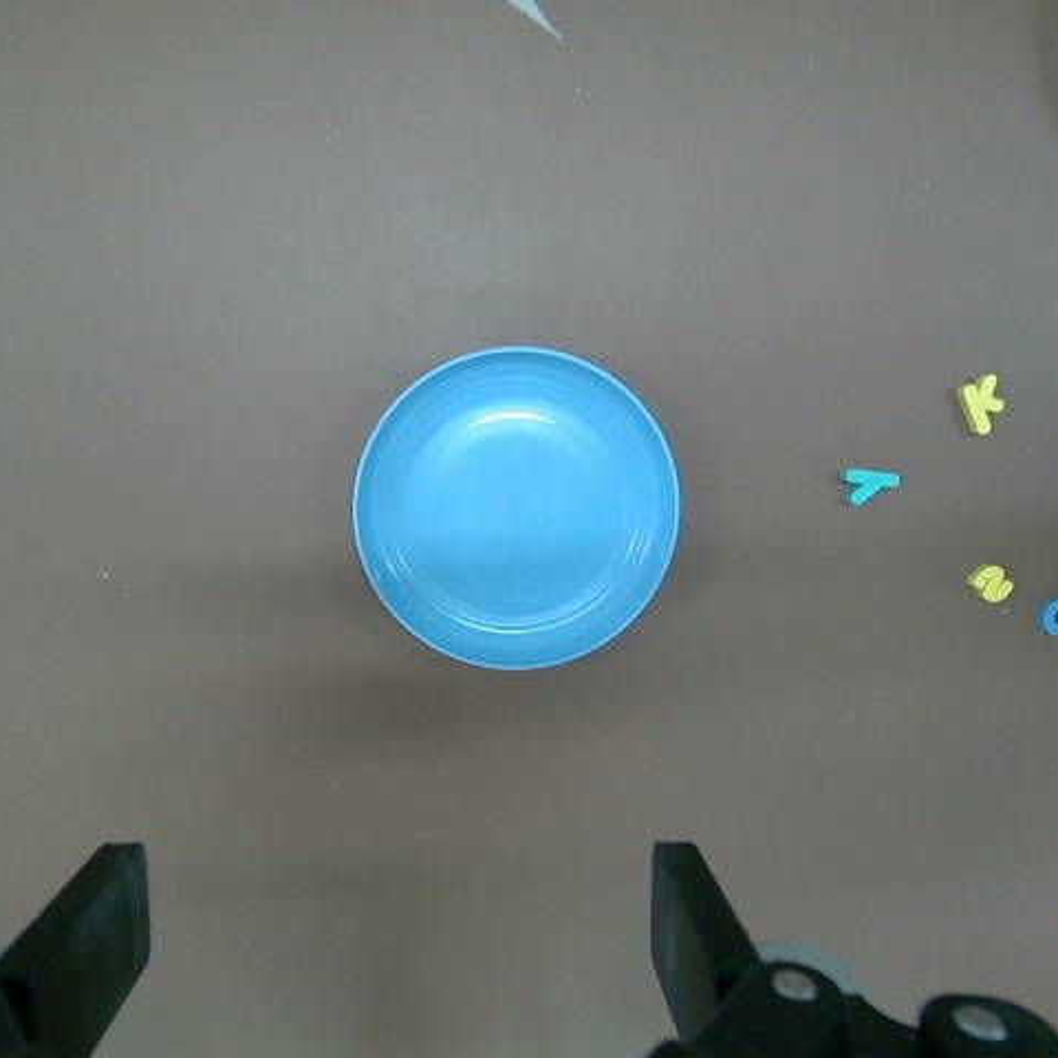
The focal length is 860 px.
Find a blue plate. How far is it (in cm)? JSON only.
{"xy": [516, 505], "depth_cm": 53.5}
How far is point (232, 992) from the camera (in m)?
0.602
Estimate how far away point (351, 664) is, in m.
0.561
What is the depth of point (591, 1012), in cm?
60.5
